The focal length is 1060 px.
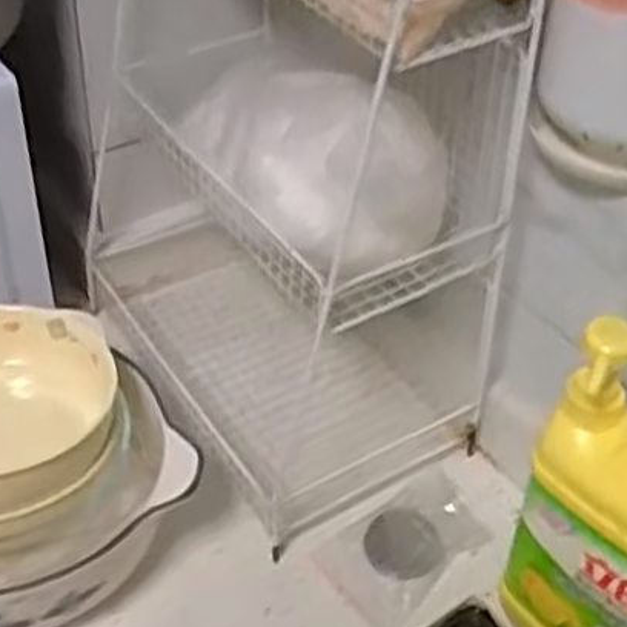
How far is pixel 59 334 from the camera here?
0.753 m

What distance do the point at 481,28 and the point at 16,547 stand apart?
1.386 ft

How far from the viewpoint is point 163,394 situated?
79.3 cm

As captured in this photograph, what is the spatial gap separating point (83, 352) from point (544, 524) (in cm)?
33.7

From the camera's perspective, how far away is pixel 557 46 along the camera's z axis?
0.596 metres

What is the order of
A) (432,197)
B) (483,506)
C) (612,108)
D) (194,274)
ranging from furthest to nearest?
(194,274), (483,506), (432,197), (612,108)

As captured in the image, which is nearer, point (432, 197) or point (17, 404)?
point (432, 197)

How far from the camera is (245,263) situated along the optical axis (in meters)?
0.955

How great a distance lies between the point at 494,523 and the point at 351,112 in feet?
1.203

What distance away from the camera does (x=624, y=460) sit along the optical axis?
22.33 inches

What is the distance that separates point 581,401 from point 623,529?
7.1 cm

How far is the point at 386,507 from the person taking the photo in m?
0.790

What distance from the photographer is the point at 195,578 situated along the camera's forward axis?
2.406 ft

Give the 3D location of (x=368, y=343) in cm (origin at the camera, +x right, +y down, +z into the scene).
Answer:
(4.6, 2.5, 88.3)

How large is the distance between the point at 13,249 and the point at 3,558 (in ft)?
0.891

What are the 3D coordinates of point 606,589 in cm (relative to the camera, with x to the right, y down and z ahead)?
(16.4, 15.4, 59.9)

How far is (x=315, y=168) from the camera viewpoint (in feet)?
2.074

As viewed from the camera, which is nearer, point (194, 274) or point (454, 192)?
point (454, 192)

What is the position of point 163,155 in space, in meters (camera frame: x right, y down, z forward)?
(-0.126, -0.133, 0.887)

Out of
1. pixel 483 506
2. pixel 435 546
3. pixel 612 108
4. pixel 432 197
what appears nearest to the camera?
pixel 612 108

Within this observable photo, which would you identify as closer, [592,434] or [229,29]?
[592,434]

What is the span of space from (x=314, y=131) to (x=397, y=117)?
51mm

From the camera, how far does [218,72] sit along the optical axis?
783 millimetres
